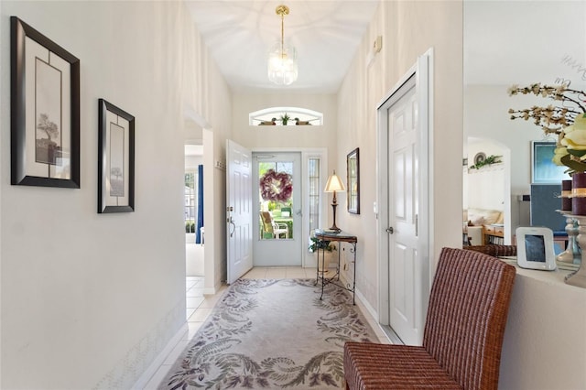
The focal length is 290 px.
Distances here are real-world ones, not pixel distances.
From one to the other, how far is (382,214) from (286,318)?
1.42m

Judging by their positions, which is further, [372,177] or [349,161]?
[349,161]

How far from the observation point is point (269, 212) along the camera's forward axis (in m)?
5.16

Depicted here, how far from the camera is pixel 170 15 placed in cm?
242

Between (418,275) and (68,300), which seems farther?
(418,275)

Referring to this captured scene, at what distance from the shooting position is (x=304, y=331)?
2697 millimetres

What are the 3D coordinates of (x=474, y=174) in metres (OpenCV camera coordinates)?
(0.90, -0.10, 1.46)

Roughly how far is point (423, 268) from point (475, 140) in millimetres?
834

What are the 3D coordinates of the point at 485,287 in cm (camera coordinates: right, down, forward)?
(75, 36, 115)

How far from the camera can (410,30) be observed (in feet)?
6.75

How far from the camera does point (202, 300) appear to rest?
3559 mm

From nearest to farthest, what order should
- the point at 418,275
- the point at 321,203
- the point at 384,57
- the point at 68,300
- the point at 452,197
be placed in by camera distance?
the point at 68,300 → the point at 452,197 → the point at 418,275 → the point at 384,57 → the point at 321,203

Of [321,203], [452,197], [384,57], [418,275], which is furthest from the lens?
[321,203]

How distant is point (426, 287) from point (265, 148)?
3662mm

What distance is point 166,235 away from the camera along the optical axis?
2.38 meters

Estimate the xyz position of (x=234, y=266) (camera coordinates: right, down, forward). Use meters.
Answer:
(-0.84, 1.04, 4.25)

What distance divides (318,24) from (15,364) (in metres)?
3.35

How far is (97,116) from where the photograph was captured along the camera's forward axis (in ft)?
4.97

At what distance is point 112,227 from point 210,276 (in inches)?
90.8

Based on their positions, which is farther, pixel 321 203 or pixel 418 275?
pixel 321 203

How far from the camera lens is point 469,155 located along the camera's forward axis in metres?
1.50

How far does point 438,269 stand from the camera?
1.51 metres

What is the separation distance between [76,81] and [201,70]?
2173 mm
